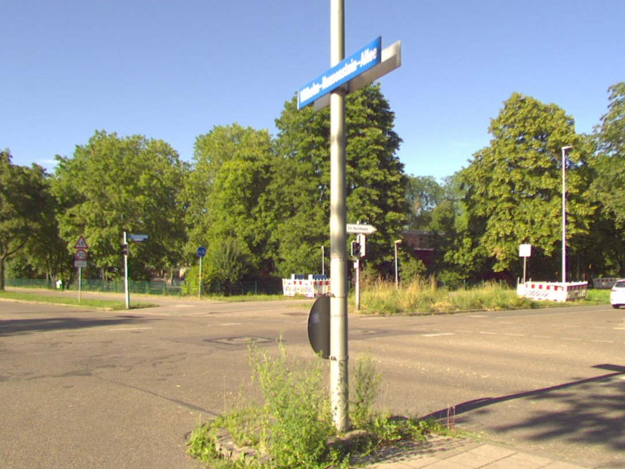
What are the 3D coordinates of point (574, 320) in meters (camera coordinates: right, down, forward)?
(10.51, 3.33, 22.97)

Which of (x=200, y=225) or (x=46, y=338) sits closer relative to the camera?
(x=46, y=338)

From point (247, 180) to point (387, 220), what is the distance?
38.3 feet

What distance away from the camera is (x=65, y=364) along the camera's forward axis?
989 centimetres

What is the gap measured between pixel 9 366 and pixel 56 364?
73cm

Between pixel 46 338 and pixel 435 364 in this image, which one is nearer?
pixel 435 364

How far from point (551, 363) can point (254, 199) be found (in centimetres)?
3933

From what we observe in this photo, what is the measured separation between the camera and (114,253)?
138 feet

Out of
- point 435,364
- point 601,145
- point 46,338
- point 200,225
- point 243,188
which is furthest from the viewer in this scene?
point 200,225

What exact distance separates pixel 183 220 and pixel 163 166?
8123 millimetres

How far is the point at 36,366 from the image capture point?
9.41m

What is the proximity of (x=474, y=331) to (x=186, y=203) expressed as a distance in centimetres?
5572

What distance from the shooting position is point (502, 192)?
52410mm

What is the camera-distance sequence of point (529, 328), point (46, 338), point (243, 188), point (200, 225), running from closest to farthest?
point (46, 338) → point (529, 328) → point (243, 188) → point (200, 225)

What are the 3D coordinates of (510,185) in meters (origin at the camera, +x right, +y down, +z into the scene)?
(17.93, -4.32, 52.70)

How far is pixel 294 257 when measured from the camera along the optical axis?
129ft

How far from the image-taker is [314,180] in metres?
47.9

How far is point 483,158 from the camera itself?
5510 centimetres

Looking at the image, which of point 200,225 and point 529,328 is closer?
point 529,328

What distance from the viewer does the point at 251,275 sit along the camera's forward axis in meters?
36.9

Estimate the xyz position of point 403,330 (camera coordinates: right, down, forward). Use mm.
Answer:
(2829, 2882, 17681)

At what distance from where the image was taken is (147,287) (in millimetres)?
37399

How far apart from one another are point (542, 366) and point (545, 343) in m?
4.13
